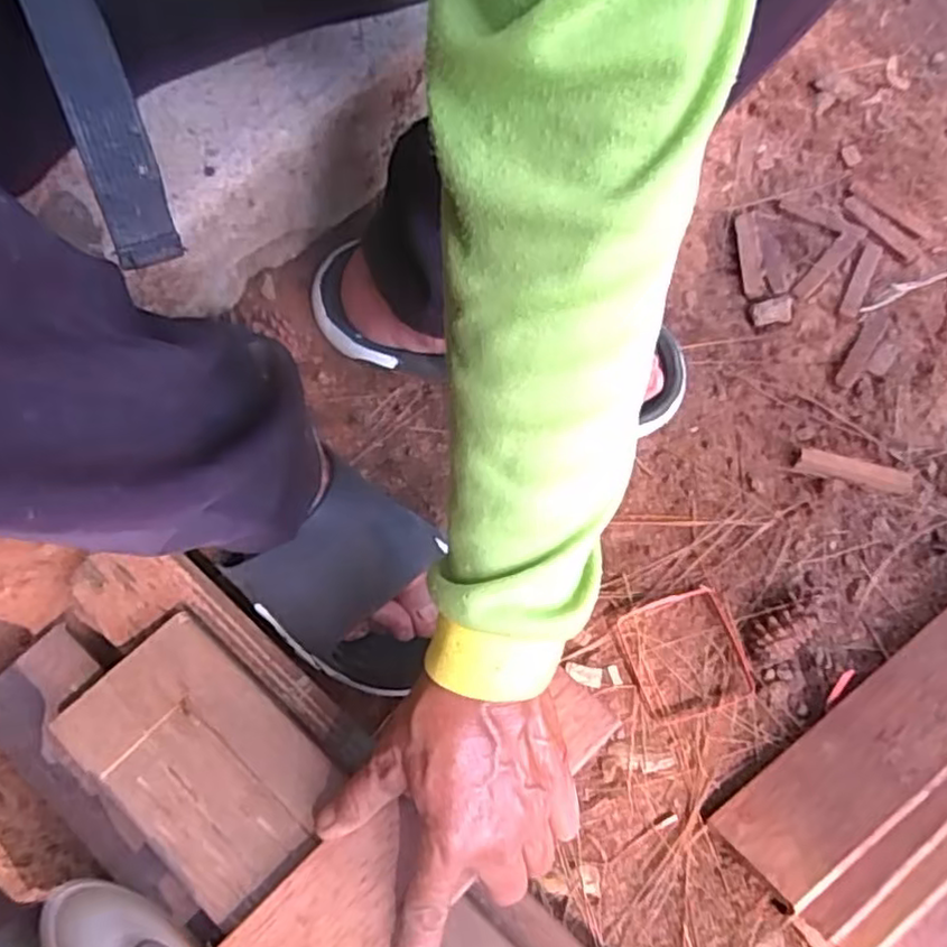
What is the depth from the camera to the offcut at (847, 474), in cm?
48.4
